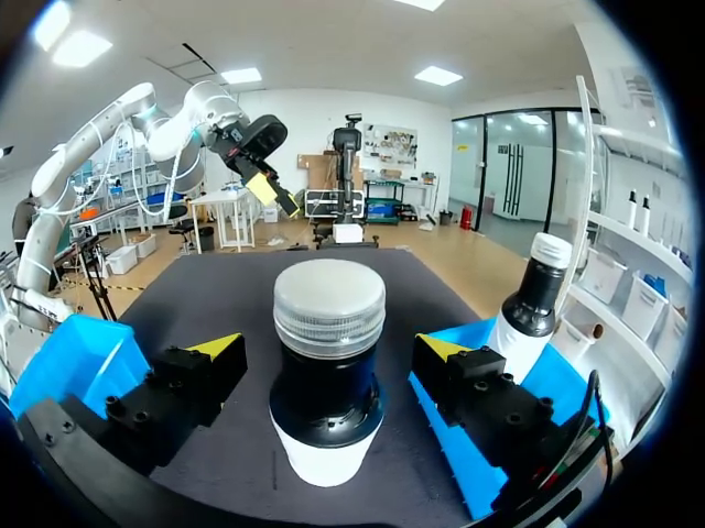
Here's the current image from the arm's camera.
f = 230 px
If the robot was trying to centre the bottle at (524, 327), did its aim overshoot to the left? yes
If this photo were rotated 90 degrees clockwise, would the bottle at (524, 327) end up nearer the bottom or top? bottom
First claim: the bottle at (524, 327) is closer to the camera than the cap at (328, 301). Second claim: the cap at (328, 301) is closer to the camera than the bottle at (524, 327). Which should be accepted, the second claim or the first claim? the second claim
